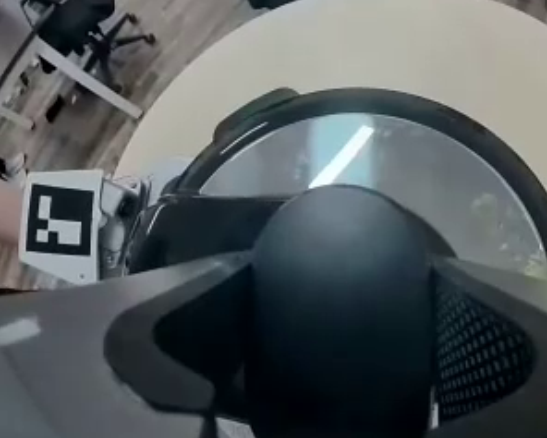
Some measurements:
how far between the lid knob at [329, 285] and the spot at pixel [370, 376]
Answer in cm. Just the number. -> 3.9
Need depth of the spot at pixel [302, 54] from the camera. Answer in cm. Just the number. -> 41.2
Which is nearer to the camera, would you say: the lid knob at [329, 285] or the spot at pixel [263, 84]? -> lid knob at [329, 285]
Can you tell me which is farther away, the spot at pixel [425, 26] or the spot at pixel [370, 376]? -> spot at pixel [425, 26]
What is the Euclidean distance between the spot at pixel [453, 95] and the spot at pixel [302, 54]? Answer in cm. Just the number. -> 26.2
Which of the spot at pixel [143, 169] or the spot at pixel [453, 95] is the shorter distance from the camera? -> spot at pixel [453, 95]
